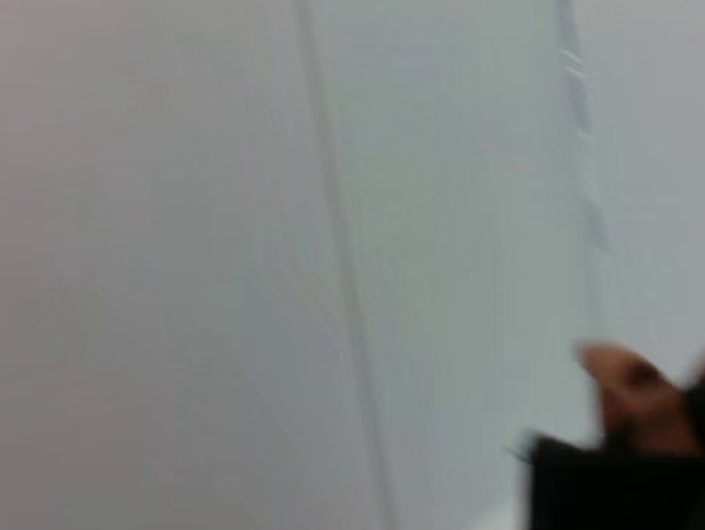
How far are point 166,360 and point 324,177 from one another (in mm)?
178

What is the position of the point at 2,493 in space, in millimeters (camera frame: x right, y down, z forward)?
(-158, 103, 411)

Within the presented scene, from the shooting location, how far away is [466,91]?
76.3 centimetres

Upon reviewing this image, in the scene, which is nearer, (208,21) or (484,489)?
(208,21)

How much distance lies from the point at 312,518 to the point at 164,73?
28.7 centimetres

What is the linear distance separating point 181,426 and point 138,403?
0.033 m

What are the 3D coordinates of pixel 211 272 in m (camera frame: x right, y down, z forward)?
(-0.081, 0.004, 0.515)

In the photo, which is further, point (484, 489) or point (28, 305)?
point (484, 489)

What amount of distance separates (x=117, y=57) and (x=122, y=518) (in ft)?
0.779

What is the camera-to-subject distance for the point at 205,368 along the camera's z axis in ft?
1.673

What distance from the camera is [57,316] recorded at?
0.436 metres

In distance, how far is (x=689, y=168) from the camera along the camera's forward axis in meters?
0.874

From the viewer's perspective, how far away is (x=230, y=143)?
53.2 cm

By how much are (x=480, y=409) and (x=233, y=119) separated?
0.340 m

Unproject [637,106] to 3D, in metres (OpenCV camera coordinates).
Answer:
(0.278, -0.156, 0.894)

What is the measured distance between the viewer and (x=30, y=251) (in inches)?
16.71

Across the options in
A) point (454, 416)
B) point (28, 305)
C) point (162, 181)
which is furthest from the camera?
point (454, 416)

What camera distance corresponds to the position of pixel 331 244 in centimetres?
60.5

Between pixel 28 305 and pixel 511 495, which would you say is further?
pixel 511 495

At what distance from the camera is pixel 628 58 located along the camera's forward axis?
35.08 inches

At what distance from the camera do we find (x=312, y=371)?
1.908ft

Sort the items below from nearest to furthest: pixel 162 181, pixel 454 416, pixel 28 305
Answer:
pixel 28 305
pixel 162 181
pixel 454 416

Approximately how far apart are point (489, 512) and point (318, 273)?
295mm
